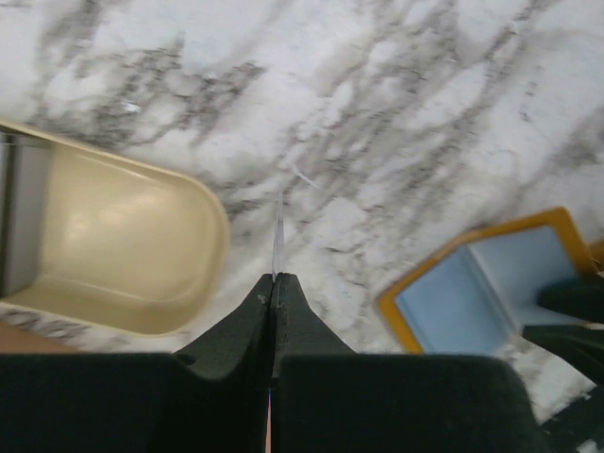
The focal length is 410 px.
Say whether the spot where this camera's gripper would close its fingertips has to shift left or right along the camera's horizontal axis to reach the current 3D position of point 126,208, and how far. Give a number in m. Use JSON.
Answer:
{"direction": "left", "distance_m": 0.104}

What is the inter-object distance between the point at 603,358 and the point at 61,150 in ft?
1.144

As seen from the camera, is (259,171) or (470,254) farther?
(470,254)

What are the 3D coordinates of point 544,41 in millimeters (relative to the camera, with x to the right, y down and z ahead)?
(187, -142, 316)

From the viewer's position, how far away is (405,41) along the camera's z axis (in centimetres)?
29.2

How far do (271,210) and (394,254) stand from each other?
10.2 cm

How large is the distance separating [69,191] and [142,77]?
85 mm

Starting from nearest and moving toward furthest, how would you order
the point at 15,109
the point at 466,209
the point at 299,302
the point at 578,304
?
the point at 299,302
the point at 15,109
the point at 578,304
the point at 466,209

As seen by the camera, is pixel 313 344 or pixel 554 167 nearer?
pixel 313 344

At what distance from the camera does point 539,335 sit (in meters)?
0.275

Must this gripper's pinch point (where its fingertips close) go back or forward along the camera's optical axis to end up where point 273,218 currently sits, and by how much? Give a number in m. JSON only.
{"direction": "forward", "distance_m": 0.141}

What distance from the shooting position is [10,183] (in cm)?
20.3

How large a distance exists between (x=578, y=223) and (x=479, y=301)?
11.4cm

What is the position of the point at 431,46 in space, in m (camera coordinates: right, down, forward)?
(0.094, -0.130, 0.297)

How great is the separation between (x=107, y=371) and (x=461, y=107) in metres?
0.324

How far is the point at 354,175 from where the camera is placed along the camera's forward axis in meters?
0.298

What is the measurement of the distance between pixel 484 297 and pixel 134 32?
0.318 m

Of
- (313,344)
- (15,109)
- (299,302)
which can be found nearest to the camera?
(313,344)

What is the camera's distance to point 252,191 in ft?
0.929

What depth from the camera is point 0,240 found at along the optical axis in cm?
20.6

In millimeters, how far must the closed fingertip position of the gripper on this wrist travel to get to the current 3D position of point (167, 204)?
149

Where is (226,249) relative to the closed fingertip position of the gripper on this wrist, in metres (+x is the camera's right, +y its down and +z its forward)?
(-0.041, -0.005, 0.120)

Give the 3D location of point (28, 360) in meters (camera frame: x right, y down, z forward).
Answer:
(-0.023, 0.011, 0.033)

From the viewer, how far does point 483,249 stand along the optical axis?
12.70 inches

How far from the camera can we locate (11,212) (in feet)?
0.689

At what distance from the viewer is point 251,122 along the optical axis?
27.6 cm
